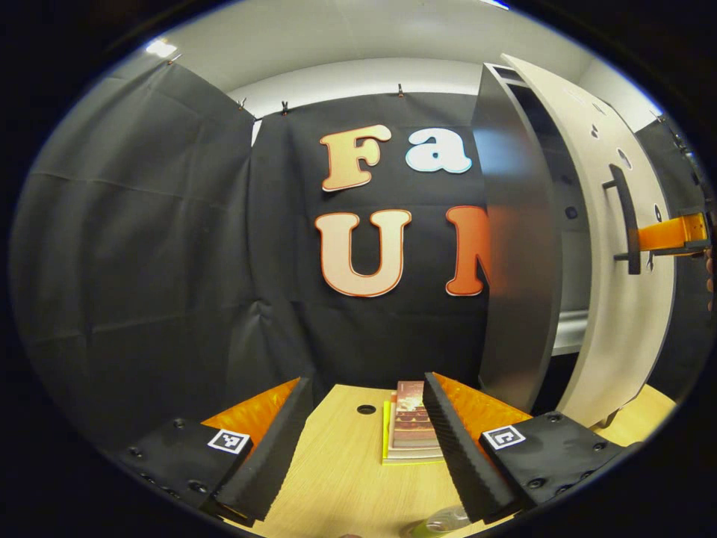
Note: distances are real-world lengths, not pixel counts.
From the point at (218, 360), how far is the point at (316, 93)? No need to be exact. about 128cm
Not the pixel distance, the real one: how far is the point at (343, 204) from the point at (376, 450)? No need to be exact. about 80cm
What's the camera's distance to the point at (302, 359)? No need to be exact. about 80cm
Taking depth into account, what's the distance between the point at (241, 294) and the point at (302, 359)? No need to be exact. about 34cm
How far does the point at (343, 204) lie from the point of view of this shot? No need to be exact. about 76cm
